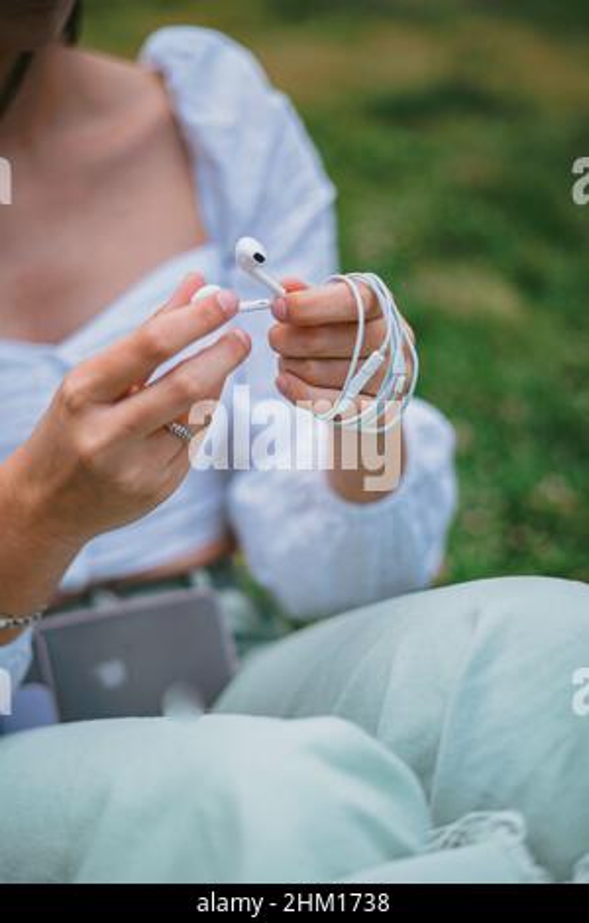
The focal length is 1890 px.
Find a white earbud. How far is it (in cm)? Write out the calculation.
Position in the image: (256, 264)
Opposite edges: (238, 240), (277, 293)
Size in pixels = √((277 - 238)² + (293 - 240)²) = 66 px
Real size ≈ 3.7 cm
Depth = focal length × real size / size in pixels = 1890 × 3.7 / 66 = 106.0 cm
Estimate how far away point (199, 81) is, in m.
1.431
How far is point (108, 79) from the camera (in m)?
1.417
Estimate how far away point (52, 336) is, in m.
1.333
